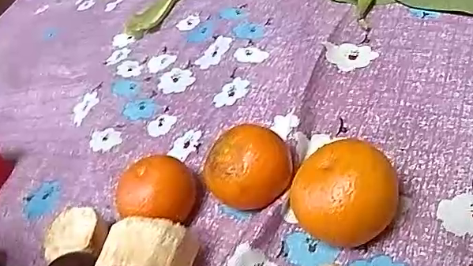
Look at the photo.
How wide is the orange at <343, 197> where the fingers would close on it?
A. 0.035 metres
B. 0.014 metres
C. 0.054 metres
D. 0.022 metres
Answer: A.
